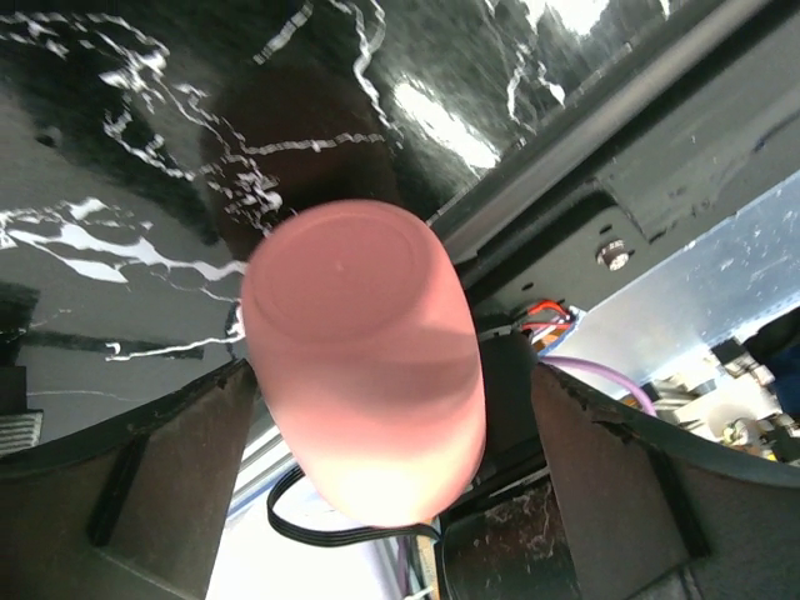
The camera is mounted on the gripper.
Determine how far the end effector tips are from the smooth round salmon-pink cup. Answer in a sentence.

The smooth round salmon-pink cup lies roughly 38mm from the fingertips.

